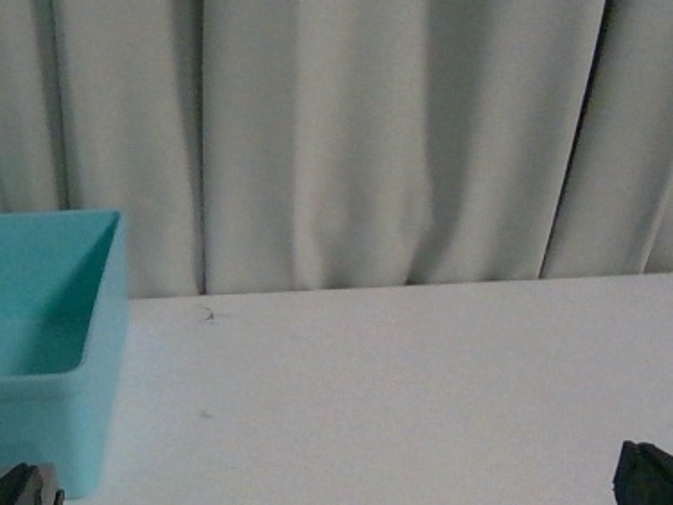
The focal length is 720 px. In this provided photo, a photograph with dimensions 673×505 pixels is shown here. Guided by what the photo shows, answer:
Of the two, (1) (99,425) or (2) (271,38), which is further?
(2) (271,38)

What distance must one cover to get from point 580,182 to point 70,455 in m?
0.49

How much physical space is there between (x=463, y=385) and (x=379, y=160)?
0.20 metres

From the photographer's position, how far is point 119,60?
1.800 feet

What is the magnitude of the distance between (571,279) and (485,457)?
0.29m

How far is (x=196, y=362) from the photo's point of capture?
57.4cm

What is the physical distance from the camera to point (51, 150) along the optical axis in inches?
22.79

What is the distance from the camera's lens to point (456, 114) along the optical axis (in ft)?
2.04

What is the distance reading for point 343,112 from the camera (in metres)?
0.61

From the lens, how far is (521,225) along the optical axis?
686 mm

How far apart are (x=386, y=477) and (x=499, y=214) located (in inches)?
11.90

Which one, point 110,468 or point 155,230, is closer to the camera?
point 110,468

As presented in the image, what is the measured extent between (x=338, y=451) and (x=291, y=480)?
43mm

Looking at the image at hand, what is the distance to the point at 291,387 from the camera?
55.2 cm

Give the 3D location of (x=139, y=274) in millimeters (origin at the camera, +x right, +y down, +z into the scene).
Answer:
(-183, 20, 646)

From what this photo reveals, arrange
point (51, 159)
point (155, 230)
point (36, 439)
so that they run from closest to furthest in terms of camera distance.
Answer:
point (36, 439)
point (51, 159)
point (155, 230)

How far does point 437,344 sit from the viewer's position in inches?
24.21

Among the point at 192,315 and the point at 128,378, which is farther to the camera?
the point at 192,315

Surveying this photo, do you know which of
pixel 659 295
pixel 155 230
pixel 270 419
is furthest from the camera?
pixel 659 295

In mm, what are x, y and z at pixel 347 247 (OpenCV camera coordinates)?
(9, -4, 681)

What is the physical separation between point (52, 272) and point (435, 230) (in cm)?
34.9

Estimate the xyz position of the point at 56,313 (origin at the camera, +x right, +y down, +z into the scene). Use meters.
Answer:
(-0.249, 0.054, 0.610)

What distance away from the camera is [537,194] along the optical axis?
0.67 m
